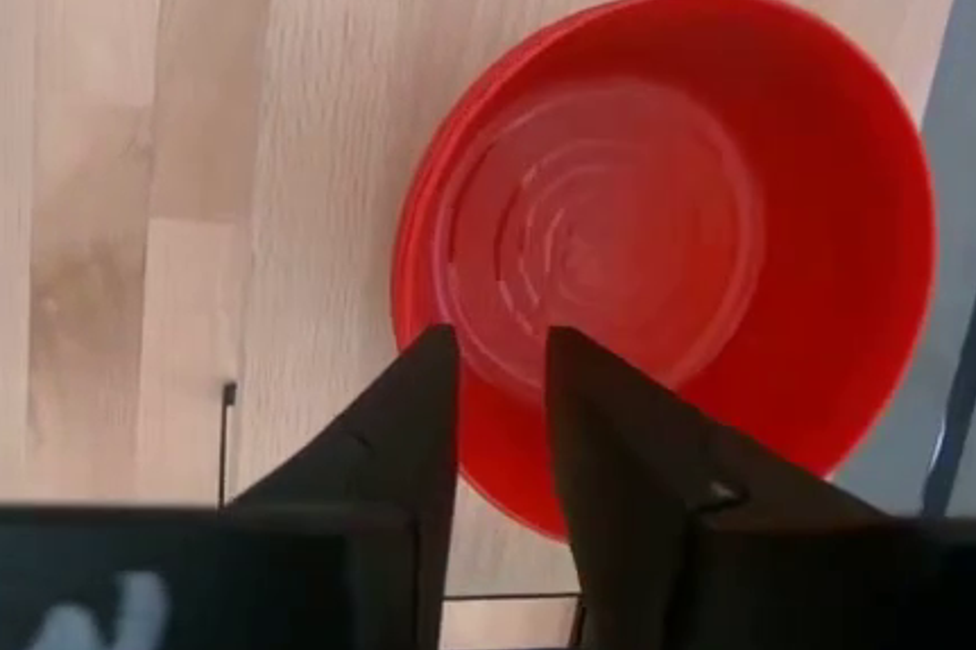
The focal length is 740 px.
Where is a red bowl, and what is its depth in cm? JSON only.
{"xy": [671, 193], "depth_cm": 19.2}
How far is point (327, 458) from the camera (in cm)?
6.6
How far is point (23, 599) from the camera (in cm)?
3.4
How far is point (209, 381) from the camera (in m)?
0.349
